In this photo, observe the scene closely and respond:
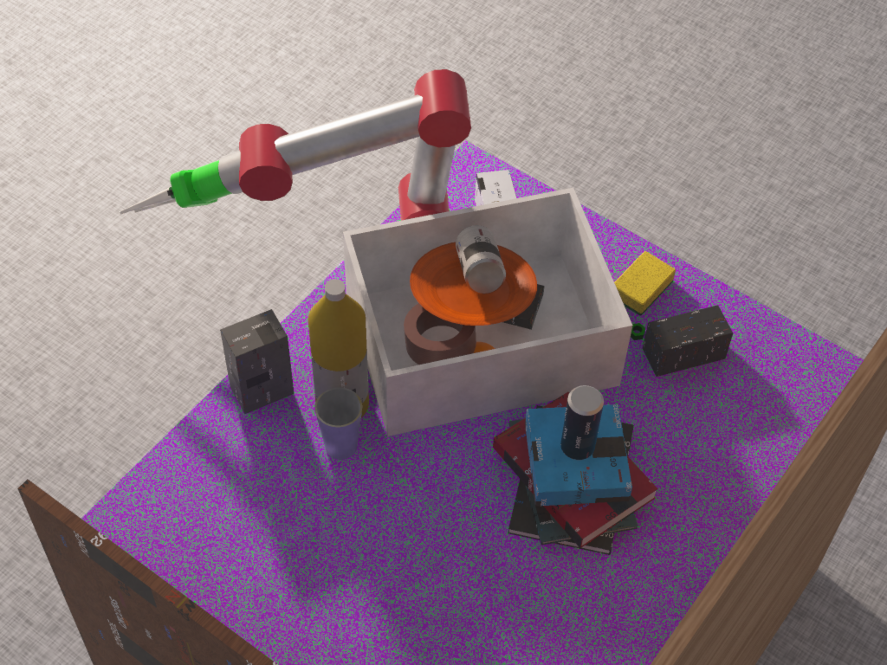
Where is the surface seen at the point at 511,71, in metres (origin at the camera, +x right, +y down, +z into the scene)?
(0.180, -0.693, 3.865)

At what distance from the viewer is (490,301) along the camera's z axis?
93.76 inches

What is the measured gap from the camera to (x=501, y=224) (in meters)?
2.481

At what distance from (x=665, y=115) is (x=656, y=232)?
401 mm

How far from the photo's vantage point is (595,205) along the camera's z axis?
11.784ft

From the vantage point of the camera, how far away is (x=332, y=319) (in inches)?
85.65

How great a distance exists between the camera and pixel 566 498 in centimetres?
222.2

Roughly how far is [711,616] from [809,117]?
2.386 metres

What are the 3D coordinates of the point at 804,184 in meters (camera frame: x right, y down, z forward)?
(0.903, -0.370, 3.646)

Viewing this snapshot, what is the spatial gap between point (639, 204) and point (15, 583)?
5.609 ft

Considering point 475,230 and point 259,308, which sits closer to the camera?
point 475,230

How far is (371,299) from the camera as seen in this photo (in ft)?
8.301

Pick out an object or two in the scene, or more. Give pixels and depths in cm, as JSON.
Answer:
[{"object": "box", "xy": [572, 474], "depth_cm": 222.0}, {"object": "plate", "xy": [462, 303], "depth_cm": 237.6}]

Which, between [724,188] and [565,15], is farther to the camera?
[565,15]

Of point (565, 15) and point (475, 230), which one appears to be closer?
point (475, 230)

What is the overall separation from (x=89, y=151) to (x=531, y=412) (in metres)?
1.815

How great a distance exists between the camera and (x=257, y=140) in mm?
2310

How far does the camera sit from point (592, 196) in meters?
3.610
